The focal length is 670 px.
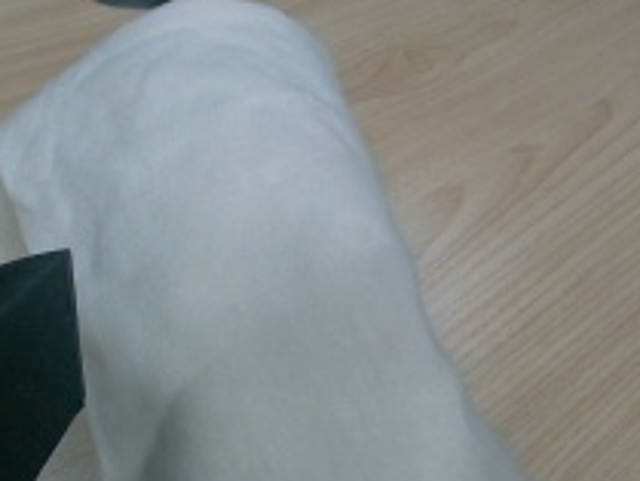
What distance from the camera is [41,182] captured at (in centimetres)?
15.2

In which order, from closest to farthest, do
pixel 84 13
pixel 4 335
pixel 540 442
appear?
pixel 4 335
pixel 540 442
pixel 84 13

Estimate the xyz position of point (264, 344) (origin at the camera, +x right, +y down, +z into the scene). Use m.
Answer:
(-0.009, 0.018, 0.113)

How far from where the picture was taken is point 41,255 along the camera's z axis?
89mm

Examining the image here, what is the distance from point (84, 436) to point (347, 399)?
7.7 centimetres

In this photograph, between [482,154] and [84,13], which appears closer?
[482,154]

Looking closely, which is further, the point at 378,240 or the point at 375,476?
the point at 378,240

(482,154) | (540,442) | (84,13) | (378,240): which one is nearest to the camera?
(378,240)

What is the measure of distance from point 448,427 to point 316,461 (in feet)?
0.07

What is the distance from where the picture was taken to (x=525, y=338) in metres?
0.18

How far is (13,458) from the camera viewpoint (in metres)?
0.08

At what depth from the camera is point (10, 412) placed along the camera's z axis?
0.07 metres

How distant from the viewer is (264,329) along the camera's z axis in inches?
4.52

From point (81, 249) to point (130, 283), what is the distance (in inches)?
0.75

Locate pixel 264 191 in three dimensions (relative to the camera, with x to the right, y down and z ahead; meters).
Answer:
(-0.011, -0.010, 0.133)

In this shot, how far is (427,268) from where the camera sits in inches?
7.64

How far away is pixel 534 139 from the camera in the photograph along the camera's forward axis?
235 millimetres

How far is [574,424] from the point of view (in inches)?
6.57

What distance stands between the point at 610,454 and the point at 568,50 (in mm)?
176

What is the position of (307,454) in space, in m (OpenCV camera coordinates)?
(-0.002, 0.033, 0.102)

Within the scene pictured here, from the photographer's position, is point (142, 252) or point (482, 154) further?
point (482, 154)

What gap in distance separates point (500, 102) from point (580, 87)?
37 mm

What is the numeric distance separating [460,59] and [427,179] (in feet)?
0.24
